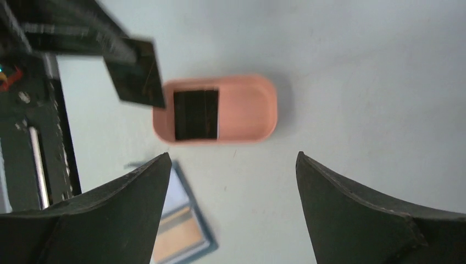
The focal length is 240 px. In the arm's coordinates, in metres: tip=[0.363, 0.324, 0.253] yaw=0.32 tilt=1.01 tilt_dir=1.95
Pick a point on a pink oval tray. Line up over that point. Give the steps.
Pink oval tray: at (248, 115)
Where the gripper would land: (246, 159)
Gap right in the picture ~ 0.004 m
Gap up in the picture ~ 0.071 m
Picture right, in the arm's axes = (cos(yaw), sin(yaw)) = (cos(0.32), sin(0.32)) = (0.949, 0.315)
Picture up, in the arm's axes = (-sin(yaw), cos(yaw)) = (-0.315, 0.949)
Move = gap right * picture right + gap up * picture up = 0.004 * (0.949, 0.315) + 0.071 * (-0.315, 0.949) = (-0.019, 0.069) m
New position = tip + move = (0.363, 0.324) + (-0.019, 0.069) = (0.344, 0.393) m
Distance to move = sqrt((-0.019)**2 + 0.069**2) = 0.072 m
Lined up to begin with (within 0.02 m)? 0.072 >= 0.02, so no
